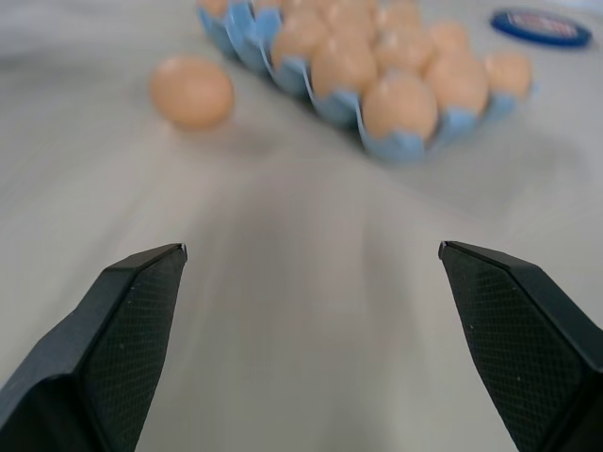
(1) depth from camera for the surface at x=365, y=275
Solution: Close to 0.164 metres.
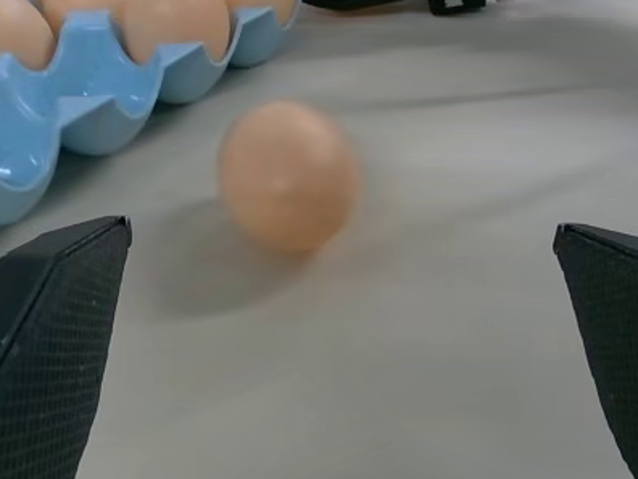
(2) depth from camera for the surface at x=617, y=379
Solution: Close to 0.087 metres.
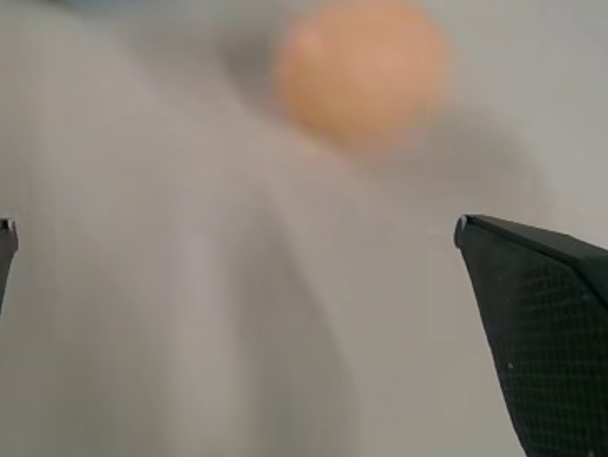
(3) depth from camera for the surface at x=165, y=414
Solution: Close to 0.126 metres.
